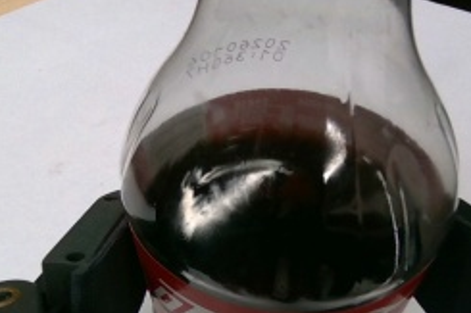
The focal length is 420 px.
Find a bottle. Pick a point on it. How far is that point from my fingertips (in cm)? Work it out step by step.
Where the fingertips would meet: at (283, 218), depth ≈ 11.2 cm
Bottle: at (289, 162), depth ≈ 6.7 cm
Forward = object depth - fingertip depth = 6.7 - 11.2 = -4.5 cm
Right of the fingertips ≈ -0.3 cm
Down from the fingertips ≈ -1.0 cm
Distance = sqrt(forward^2 + right^2 + down^2) = sqrt((-4.5)^2 + (-0.3)^2 + (-1.0)^2) = 4.6 cm
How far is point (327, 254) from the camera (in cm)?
6.6
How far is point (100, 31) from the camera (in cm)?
37.5
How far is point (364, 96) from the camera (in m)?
0.067
